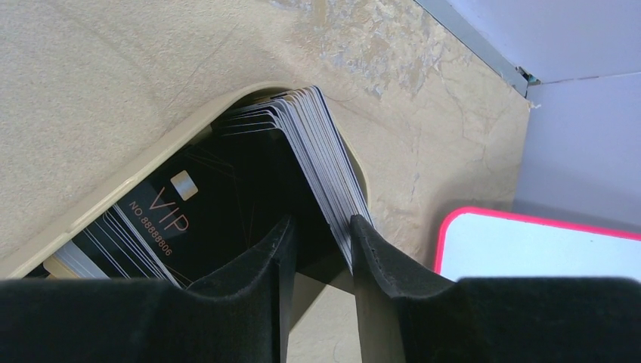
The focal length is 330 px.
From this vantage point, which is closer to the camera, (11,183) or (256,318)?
(256,318)

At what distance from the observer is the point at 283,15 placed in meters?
0.18

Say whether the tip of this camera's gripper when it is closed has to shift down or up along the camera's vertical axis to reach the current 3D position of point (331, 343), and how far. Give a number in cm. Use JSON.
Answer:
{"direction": "down", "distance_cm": 9.7}

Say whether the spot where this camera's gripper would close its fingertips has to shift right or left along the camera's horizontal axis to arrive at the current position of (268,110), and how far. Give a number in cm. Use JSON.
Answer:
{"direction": "left", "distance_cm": 2.1}

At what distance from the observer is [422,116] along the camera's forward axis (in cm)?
27.2

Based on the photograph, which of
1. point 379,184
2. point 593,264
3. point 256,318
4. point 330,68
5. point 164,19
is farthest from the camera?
point 593,264

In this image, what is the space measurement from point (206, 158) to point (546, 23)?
1.105ft

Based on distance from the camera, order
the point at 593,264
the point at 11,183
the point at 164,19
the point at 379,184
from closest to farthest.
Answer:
the point at 11,183 → the point at 164,19 → the point at 379,184 → the point at 593,264

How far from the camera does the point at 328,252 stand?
0.15 meters

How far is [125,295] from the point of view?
3.3cm

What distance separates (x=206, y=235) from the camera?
0.16m

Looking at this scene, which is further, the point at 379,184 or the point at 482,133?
the point at 482,133

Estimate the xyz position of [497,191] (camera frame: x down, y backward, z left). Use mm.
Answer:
(5, -371, -194)

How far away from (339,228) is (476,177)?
0.811 feet

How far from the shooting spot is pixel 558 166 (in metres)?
0.41

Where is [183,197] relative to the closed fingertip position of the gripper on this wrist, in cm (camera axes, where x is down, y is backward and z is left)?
(-1.1, -0.3, 6.5)

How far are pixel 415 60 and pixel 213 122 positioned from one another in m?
0.18

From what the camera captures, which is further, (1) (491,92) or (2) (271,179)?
(1) (491,92)

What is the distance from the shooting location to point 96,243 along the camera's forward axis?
13.2 centimetres

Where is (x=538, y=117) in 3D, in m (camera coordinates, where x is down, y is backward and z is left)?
(-0.092, -0.433, -0.282)

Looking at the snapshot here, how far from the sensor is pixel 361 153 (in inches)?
9.16

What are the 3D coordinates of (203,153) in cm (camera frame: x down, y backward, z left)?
(-1.6, -15.5, 5.8)

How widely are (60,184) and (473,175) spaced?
327mm

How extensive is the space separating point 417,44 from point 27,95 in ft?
0.79

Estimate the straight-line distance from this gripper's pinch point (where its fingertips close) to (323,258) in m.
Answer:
0.02

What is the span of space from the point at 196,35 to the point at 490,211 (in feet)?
0.84

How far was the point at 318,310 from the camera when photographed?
0.23 metres
